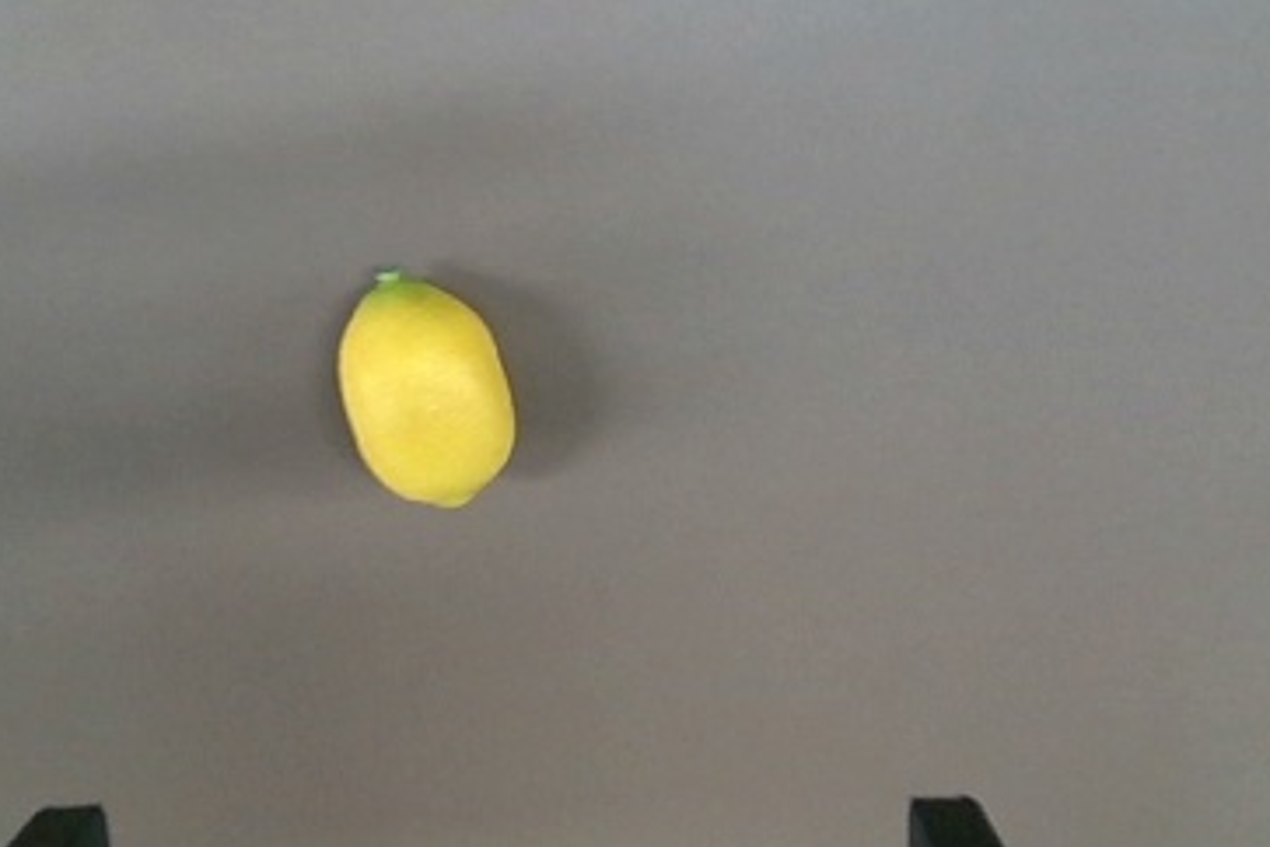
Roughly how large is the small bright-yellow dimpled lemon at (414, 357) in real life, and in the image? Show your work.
Real size: about 9.3 cm
Edges: (388, 270), (459, 505)
Apparent size = sqrt((459 - 388)^2 + (505 - 270)^2) = 245 px
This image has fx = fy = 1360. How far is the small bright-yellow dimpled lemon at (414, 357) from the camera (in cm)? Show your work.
Distance from the camera = focal length * real size / apparent size = 1360 * 9.3 / 245 = 51.6 cm
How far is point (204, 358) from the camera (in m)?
0.55
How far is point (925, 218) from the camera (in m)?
0.53
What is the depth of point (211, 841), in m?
0.60
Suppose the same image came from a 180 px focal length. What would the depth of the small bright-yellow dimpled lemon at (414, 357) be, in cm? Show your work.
Distance from the camera = focal length * real size / apparent size = 180 * 9.3 / 245 = 6.8 cm
